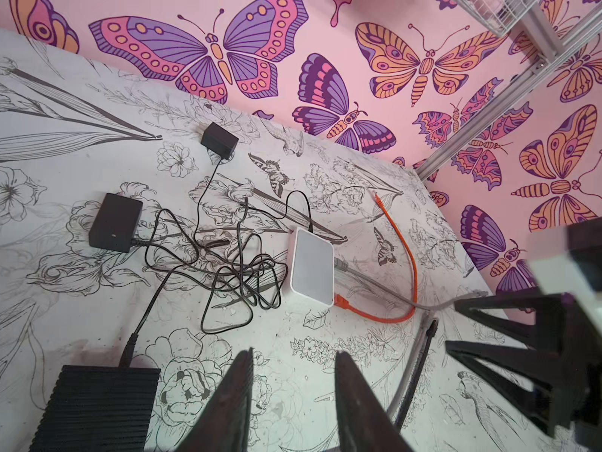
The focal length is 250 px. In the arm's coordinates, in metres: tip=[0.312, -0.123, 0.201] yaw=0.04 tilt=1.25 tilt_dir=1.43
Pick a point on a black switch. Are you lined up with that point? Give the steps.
Black switch: pixel (95, 406)
Going straight down, the gripper lands at: (183, 425)
Error right in the picture ≈ -0.067 m
Error up in the picture ≈ 0.005 m
Picture right, in the arm's axes = (cos(yaw), sin(yaw)) = (cos(0.04), sin(0.04)) = (0.999, 0.040)
Picture up, in the arm's axes = (-sin(yaw), cos(yaw)) = (-0.040, 0.999)
Move = error right * picture right + error up * picture up = -0.067 * (0.999, 0.040) + 0.005 * (-0.040, 0.999) = (-0.067, 0.002) m
New position = tip + move = (0.312, -0.123) + (-0.067, 0.002) = (0.245, -0.121) m
Distance to move = sqrt((-0.067)^2 + 0.002^2) = 0.067 m
Lined up (within 0.02 m)? 0.067 >= 0.02, so no
